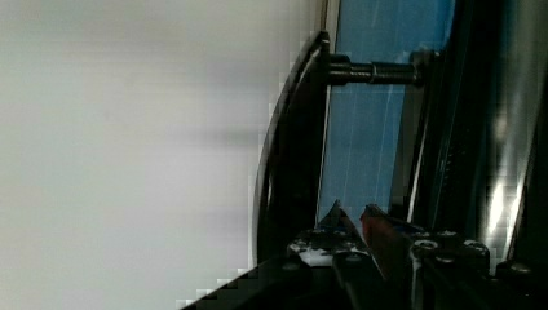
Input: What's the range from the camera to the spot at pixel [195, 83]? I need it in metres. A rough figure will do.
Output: roughly 0.42 m
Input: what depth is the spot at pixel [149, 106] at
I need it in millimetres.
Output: roughly 419 mm
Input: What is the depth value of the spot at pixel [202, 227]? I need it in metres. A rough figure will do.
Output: roughly 0.45 m
